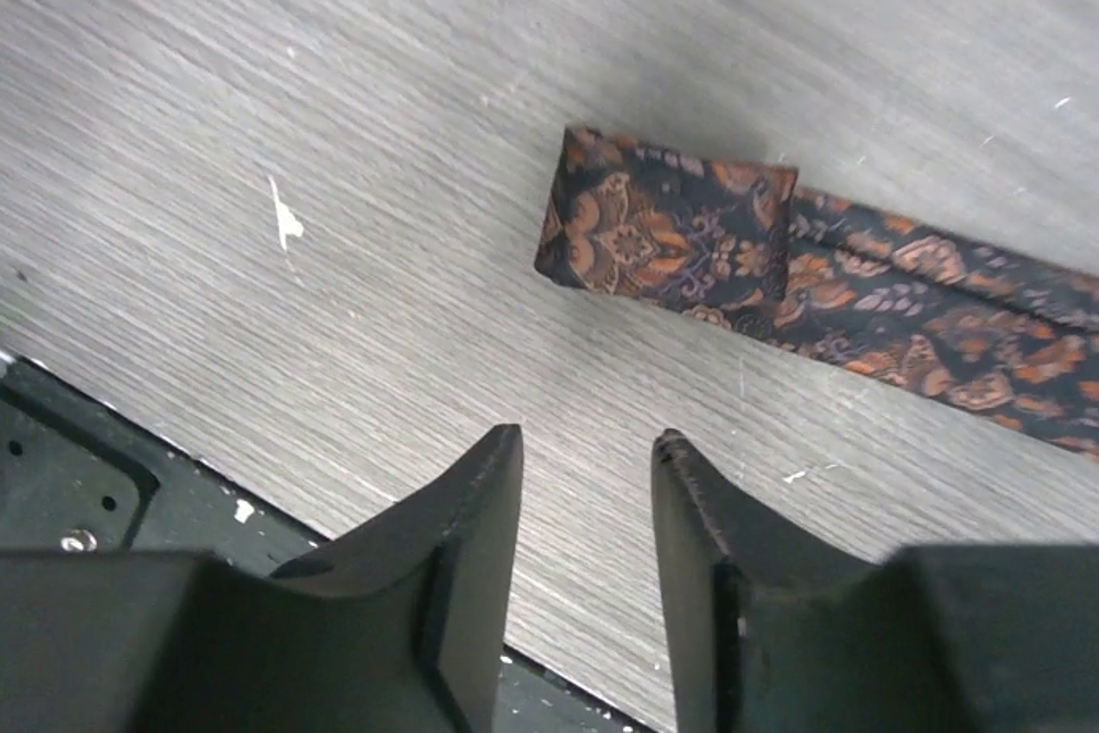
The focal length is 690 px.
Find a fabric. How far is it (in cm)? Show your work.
Position in the image: (1096, 367)
Edges: (901, 386), (953, 236)
Size in pixels = √((953 − 901)² + (386 − 236)²) = 159 px
Physical size ≈ 4.7 cm
Distance from the camera = focal length × physical size / size in pixels = 690 × 4.7 / 159 = 20.4 cm
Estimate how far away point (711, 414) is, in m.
0.228
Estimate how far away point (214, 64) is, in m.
0.219
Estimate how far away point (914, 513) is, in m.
0.228
